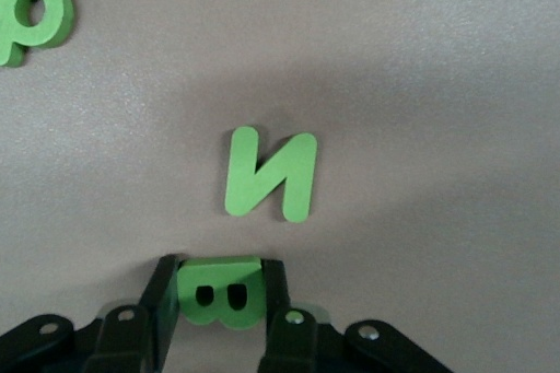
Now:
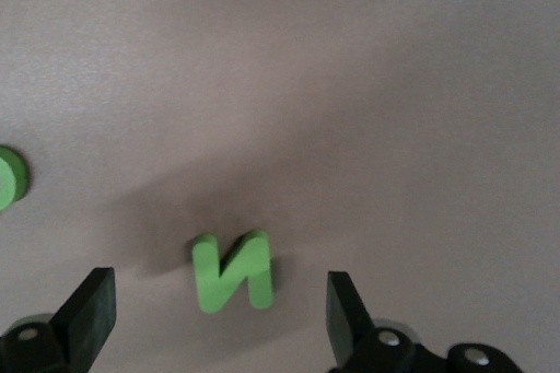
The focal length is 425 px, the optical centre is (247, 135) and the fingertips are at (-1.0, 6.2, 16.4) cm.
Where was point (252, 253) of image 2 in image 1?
[297, 150]
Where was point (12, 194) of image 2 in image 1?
[55, 30]
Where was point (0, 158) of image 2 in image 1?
out of view
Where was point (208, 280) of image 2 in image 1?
[242, 173]
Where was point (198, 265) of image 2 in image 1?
[235, 153]
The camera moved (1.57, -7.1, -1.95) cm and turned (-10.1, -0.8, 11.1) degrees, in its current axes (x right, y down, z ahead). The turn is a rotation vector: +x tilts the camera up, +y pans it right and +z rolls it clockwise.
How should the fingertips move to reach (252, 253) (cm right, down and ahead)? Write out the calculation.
In image 1: (297, 150)
Lens distortion: small
With the camera's turn undone = (297, 150) rotated by (10.1, 0.8, -11.1) degrees = (298, 64)
Disparity in y = 64 − 253 = -189 px
Pixels from centre = 64 − 135 = -71 px
Depth = (focal length × move down − pixels from centre × move ahead) / disparity = (425 × (-7.1) − (-71) × (-1.95)) / (-189) = (-3017.5 − 138.45) / (-189) = -3155.95 / (-189) = 16.7 cm
Right of the camera = (x − centre x) × depth / focal length = (252 − 247) × 16.7 / 425 = 0.2 cm
Down from the camera = (y − centre y) × depth / focal length = (253 − 135) × 16.7 / 425 = 4.6 cm
Offset = (right, down, depth) − fingertips = (0.2, 4.6, 16.7) − (-1.0, 6.2, 16.4) = (1.2, -1.6, 0.3) cm
If I closed now, would that point be between the fingertips? maybe
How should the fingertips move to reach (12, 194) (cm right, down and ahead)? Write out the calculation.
In image 1: (55, 30)
Lens distortion: small
With the camera's turn undone = (55, 30) rotated by (10.1, 0.8, -11.1) degrees = (27, -11)
Disparity in y = -11 − 194 = -205 px
Pixels from centre = -11 − 135 = -146 px
Depth = (focal length × move down − pixels from centre × move ahead) / disparity = (425 × (-7.1) − (-146) × (-1.95)) / (-205) = (-3017.5 − 284.7) / (-205) = -3302.2 / (-205) = 16.1 cm
Right of the camera = (x − centre x) × depth / focal length = (12 − 247) × 16.1 / 425 = -8.9 cm
Down from the camera = (y − centre y) × depth / focal length = (194 − 135) × 16.1 / 425 = 2.2 cm
Offset = (right, down, depth) − fingertips = (-8.9, 2.2, 16.1) − (-1.0, 6.2, 16.4) = (-7.9, -4.0, -0.3) cm
If I closed now, would that point be between the fingertips? no
